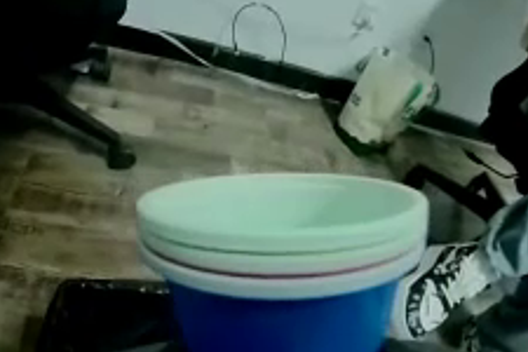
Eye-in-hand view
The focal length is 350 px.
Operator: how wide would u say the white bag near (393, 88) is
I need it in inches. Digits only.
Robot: 8.6
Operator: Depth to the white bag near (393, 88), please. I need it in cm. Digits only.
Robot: 108.2
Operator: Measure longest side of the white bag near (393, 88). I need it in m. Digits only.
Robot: 0.309
